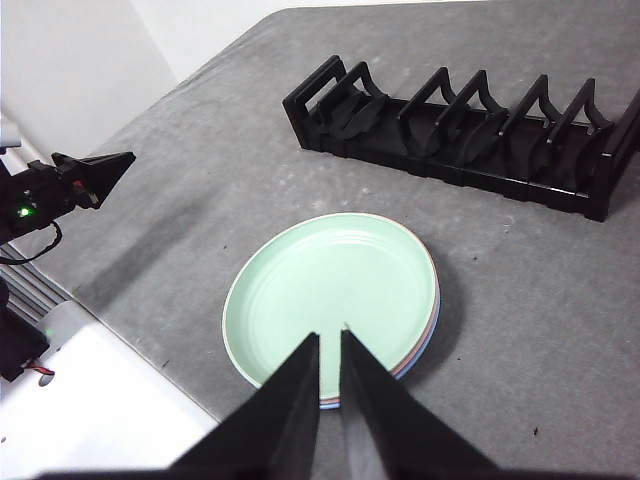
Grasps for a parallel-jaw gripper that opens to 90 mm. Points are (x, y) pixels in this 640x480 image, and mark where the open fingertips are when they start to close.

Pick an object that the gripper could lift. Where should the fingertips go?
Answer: [[547, 132], [589, 137]]

